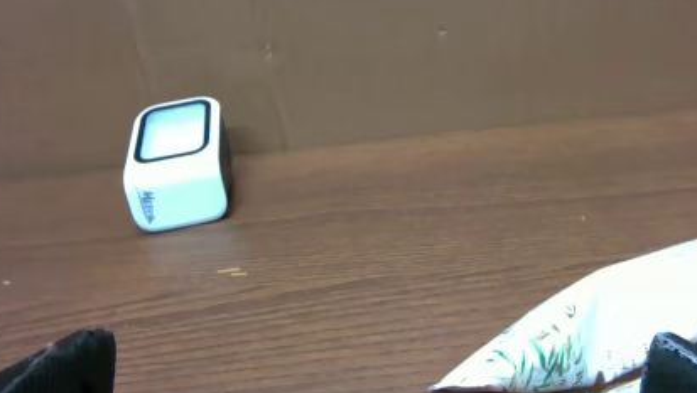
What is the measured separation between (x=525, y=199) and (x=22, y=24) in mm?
582

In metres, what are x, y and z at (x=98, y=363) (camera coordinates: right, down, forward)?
(-0.042, 0.028, 0.096)

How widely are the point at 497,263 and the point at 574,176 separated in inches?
5.80

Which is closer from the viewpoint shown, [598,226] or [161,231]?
[598,226]

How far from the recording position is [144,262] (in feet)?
1.61

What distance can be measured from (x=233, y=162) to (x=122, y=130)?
14.9cm

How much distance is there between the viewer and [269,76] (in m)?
0.61

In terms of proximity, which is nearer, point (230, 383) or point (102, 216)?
point (230, 383)

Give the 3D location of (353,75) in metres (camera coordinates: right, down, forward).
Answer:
(0.006, -0.135, 0.602)

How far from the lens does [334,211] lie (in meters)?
0.51

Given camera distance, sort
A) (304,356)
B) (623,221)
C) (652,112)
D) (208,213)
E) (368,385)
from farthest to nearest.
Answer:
(652,112) → (208,213) → (623,221) → (304,356) → (368,385)

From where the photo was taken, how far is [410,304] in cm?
38.0

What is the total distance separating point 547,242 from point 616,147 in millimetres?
174

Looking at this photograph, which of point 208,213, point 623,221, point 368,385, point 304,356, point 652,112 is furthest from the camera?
point 652,112

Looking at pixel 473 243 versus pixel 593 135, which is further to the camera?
pixel 593 135

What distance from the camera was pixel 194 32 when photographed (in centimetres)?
60.2

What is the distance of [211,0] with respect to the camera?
581 mm

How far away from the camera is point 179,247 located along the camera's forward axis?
500mm

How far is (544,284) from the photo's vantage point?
373mm

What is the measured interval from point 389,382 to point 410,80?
362 mm

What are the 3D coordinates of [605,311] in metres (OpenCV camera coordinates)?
(0.135, 0.060, 0.284)

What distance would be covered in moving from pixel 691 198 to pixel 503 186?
151mm

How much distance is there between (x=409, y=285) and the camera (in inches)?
15.70
